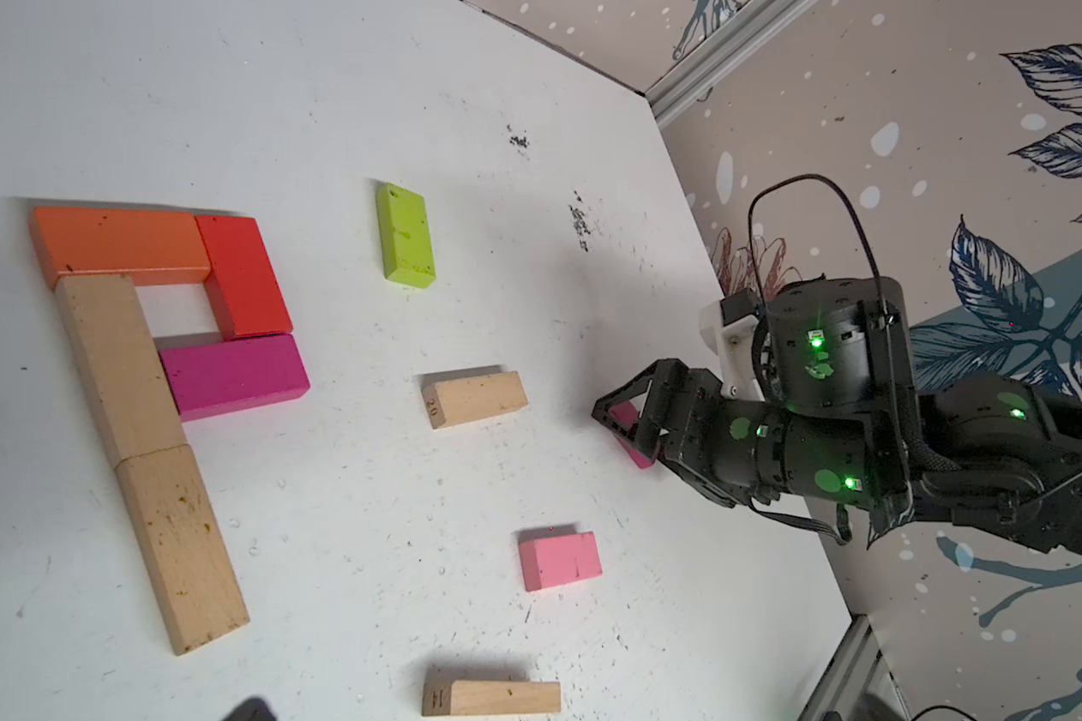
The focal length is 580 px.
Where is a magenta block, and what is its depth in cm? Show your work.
Position in the image: (237, 374)
Opposite edges: (229, 341), (242, 409)
Size in pixels = sqrt((242 - 229)**2 + (409 - 341)**2) = 69 px
Physical size ~ 3.1 cm
Depth = focal length * physical size / size in pixels = 580 * 3.1 / 69 = 26.1 cm
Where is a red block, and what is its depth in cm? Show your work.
Position in the image: (243, 291)
Opposite edges: (218, 216), (258, 335)
Size in pixels = sqrt((258 - 218)**2 + (335 - 216)**2) = 126 px
Physical size ~ 6.1 cm
Depth = focal length * physical size / size in pixels = 580 * 6.1 / 126 = 28.1 cm
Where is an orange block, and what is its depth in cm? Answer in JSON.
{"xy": [146, 245], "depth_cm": 25.9}
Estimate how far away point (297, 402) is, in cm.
30.1
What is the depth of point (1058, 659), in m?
0.623
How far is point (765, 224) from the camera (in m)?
0.788
